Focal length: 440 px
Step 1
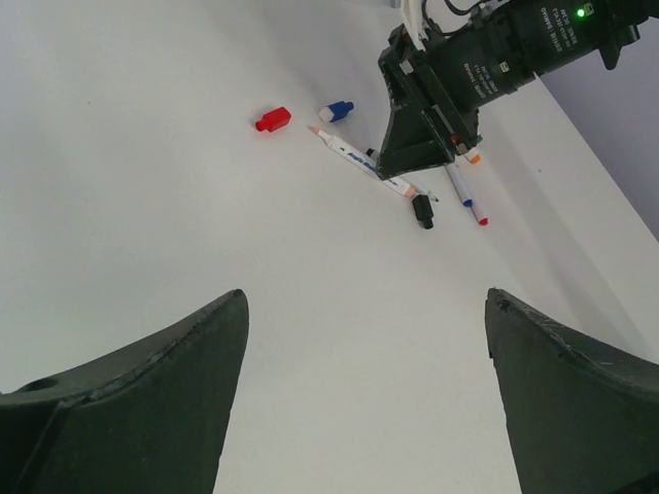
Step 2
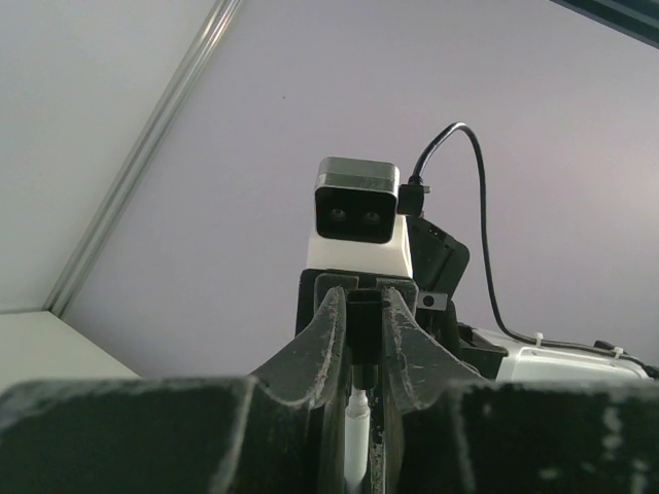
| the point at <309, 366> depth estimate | 8.4 cm |
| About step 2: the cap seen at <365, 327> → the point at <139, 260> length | 83.5 cm |
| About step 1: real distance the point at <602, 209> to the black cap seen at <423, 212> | 33.4 cm |
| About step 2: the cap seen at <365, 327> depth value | 12.7 cm |
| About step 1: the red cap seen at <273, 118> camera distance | 38.8 cm |
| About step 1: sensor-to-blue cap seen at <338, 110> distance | 42.9 cm |
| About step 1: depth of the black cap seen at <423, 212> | 41.1 cm |
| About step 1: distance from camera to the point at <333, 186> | 39.3 cm |
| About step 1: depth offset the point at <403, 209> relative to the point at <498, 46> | 12.8 cm |
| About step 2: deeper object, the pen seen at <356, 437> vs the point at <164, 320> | The point at <164, 320> |
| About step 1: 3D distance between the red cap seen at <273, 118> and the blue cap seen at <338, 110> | 7.3 cm |
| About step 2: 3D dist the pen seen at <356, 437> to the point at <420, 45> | 76.9 cm |
